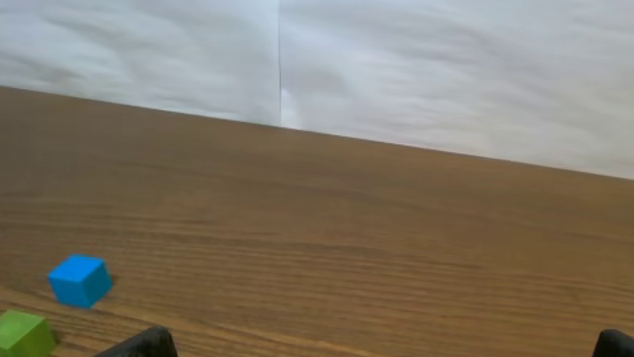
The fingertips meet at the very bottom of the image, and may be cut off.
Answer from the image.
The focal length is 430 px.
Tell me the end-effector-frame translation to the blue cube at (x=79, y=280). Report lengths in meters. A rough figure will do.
Shift 0.22 m to the left, 0.11 m down and 0.17 m forward.

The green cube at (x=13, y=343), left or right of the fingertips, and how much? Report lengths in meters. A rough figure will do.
About 0.23 m to the left.

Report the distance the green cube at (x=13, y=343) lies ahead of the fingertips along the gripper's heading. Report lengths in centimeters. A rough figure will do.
That'd be 11 cm.

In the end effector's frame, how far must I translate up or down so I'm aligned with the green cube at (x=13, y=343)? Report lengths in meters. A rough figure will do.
Shift 0.11 m down.

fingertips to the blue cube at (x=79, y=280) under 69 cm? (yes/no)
yes

